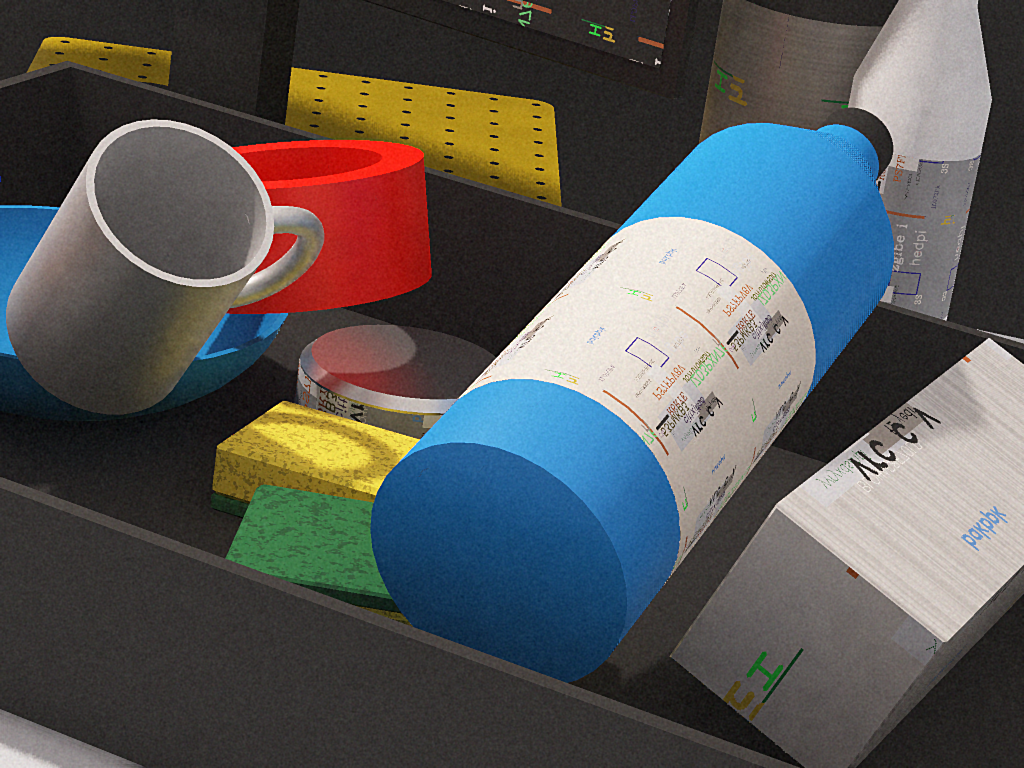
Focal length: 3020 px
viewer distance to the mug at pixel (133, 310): 105.2 cm
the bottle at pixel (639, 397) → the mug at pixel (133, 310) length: 20.7 cm
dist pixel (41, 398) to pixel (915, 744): 35.0 cm
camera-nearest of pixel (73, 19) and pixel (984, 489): pixel (984, 489)
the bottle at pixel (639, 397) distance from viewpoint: 93.9 cm
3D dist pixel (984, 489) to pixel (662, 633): 12.5 cm
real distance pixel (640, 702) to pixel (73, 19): 91.4 cm
